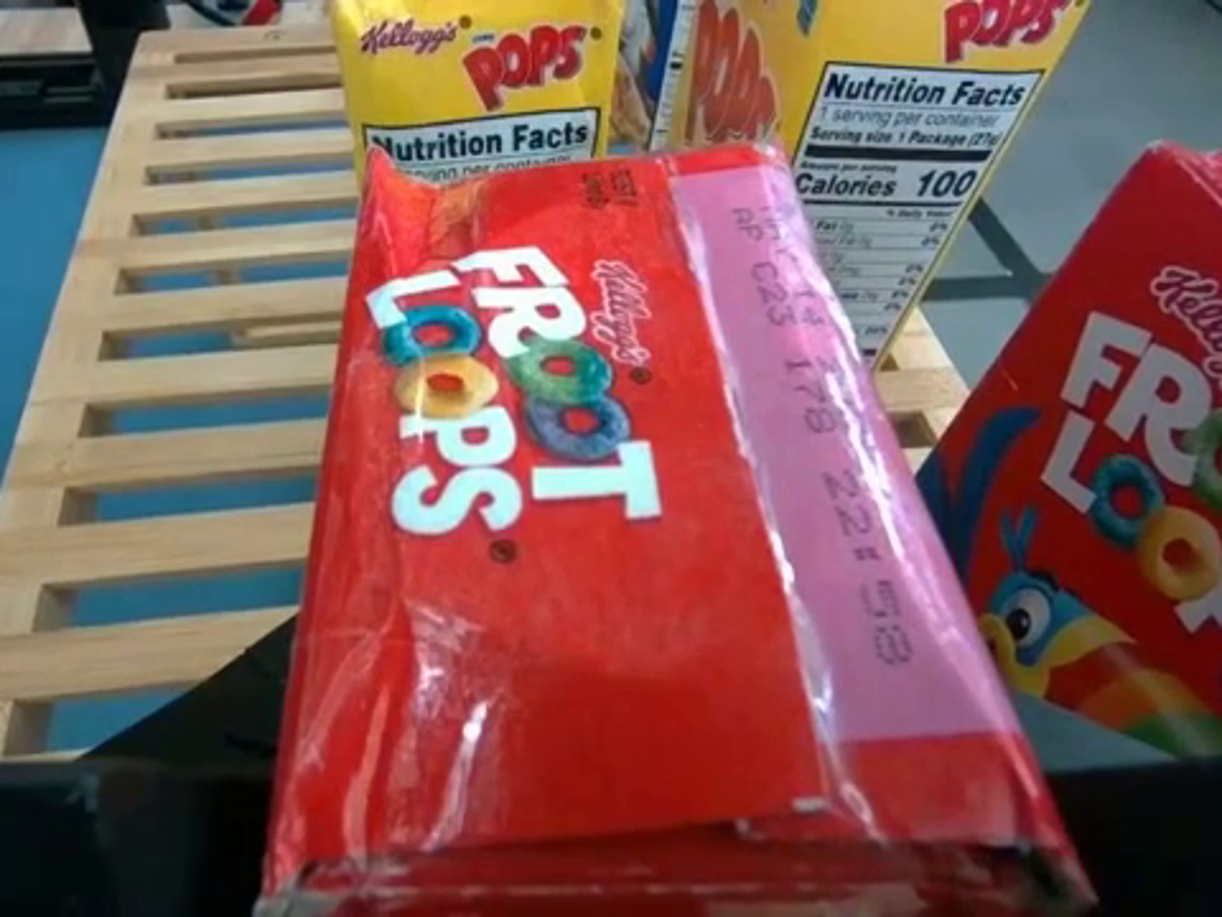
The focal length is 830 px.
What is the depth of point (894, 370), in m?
0.232
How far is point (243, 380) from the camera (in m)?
0.225
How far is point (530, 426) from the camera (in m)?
0.066
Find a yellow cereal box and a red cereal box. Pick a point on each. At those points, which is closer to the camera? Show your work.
Yellow cereal box: pixel (477, 75), depth ≈ 11.8 cm
Red cereal box: pixel (647, 711), depth ≈ 5.2 cm
Depths: 5.2 < 11.8
Answer: red cereal box
